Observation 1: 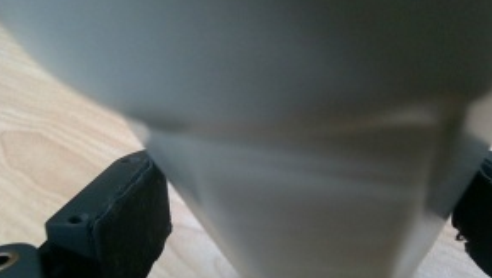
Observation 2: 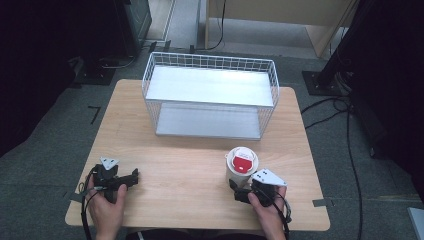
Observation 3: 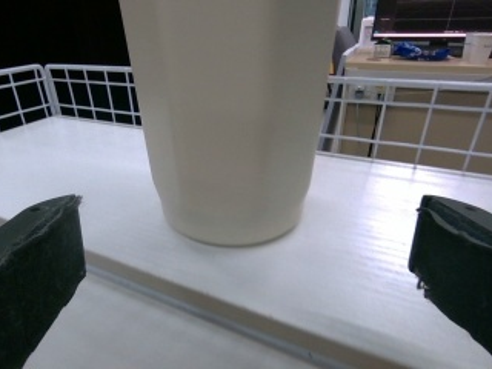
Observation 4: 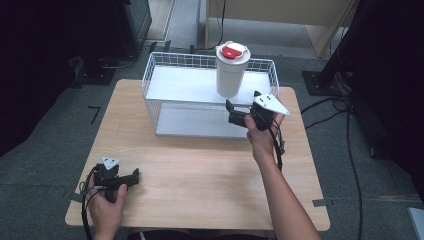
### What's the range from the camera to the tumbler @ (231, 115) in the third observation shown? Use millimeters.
In camera coordinates, the tumbler @ (231, 115) in the third observation shown has a depth of 109 millimetres.

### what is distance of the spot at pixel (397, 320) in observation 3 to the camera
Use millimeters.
The depth at the spot at pixel (397, 320) in observation 3 is 108 millimetres.

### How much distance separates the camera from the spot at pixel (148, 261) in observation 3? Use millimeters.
The depth of the spot at pixel (148, 261) in observation 3 is 128 millimetres.

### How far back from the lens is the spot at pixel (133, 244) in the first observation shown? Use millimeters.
From the lens, the spot at pixel (133, 244) in the first observation shown is about 77 millimetres away.

